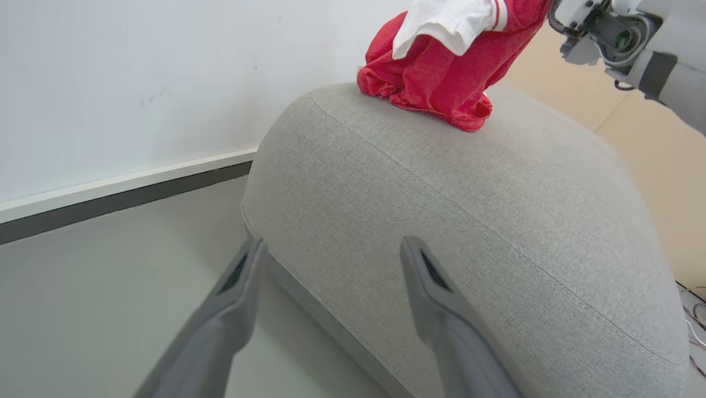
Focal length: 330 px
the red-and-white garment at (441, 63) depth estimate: 412 millimeters
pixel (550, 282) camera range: 326 millimeters
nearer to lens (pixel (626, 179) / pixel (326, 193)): pixel (326, 193)
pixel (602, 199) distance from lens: 450 millimeters
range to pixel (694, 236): 1175 millimeters
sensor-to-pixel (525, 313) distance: 324 millimeters
